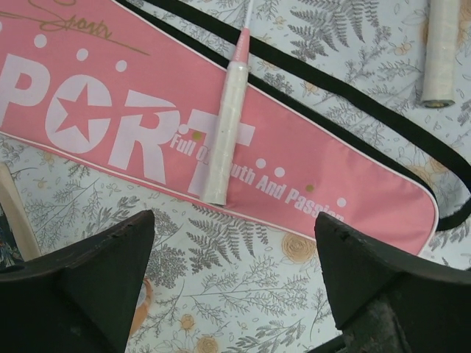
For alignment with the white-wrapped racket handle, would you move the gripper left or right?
left
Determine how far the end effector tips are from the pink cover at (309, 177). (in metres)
0.193 metres from the fingertips.
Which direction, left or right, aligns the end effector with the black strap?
The black strap? right.
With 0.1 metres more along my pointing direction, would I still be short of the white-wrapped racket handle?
yes
